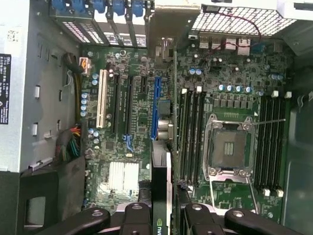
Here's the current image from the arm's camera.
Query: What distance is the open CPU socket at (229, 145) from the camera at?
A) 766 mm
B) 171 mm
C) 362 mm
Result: C
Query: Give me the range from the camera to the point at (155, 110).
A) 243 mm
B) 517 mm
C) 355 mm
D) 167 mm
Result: C
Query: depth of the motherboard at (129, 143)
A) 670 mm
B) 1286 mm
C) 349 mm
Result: C
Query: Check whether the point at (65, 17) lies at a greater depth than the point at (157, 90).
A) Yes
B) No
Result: B
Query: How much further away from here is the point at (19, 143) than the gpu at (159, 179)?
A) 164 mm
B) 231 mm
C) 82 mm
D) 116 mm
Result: C
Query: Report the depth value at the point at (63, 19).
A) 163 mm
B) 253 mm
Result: B
